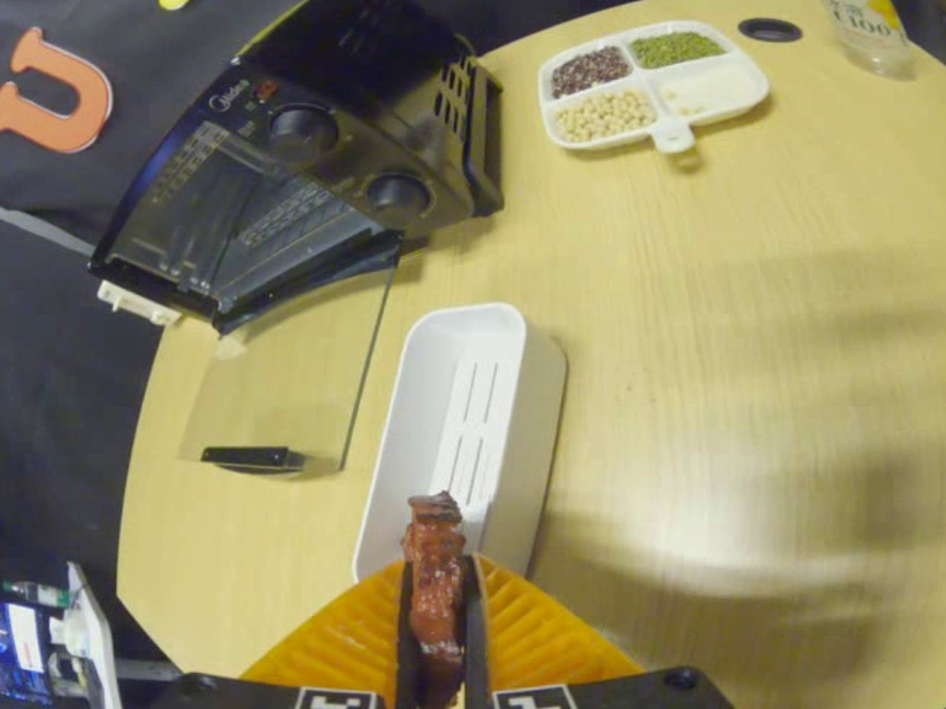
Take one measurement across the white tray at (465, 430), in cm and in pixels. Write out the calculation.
Actual size ~ 8.1 cm
Edge pixels: (385, 432), (550, 466)
Size in the image = sqrt((550 - 385)**2 + (466 - 432)**2) = 168 px
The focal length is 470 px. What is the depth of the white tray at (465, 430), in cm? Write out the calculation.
Depth = focal length * actual size / size in the image = 470 * 8.1 / 168 = 22.7 cm
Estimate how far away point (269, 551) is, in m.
0.333
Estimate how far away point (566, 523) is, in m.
0.198
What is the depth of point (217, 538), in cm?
39.1
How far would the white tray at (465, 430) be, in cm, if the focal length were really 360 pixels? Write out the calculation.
Depth = focal length * actual size / size in the image = 360 * 8.1 / 168 = 17.4 cm
